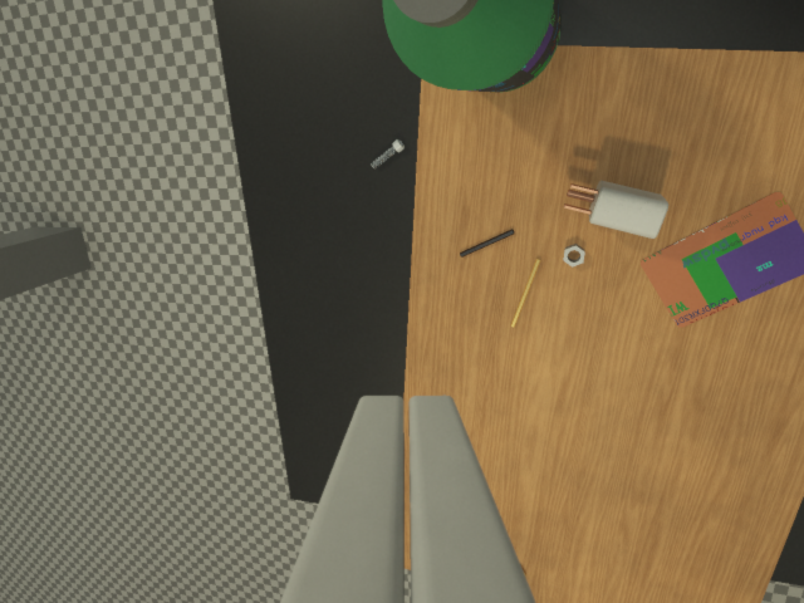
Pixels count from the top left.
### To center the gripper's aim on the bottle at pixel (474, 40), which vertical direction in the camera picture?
Up from the camera's view.

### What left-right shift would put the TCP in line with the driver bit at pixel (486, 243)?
Roughly 5.7 cm to the right for the driver bit at pixel (486, 243).

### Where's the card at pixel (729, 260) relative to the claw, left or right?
The card at pixel (729, 260)? right.

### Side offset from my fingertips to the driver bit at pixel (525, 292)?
Roughly 8.5 cm to the right for the driver bit at pixel (525, 292).

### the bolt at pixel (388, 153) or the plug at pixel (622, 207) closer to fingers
Nearer: the plug

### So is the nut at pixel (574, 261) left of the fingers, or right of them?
Confirmed: right.

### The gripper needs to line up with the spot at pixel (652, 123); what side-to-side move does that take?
Approximately 14.9 cm to the right.

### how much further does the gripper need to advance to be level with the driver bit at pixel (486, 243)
Roughly 27.7 cm ahead of the tips.

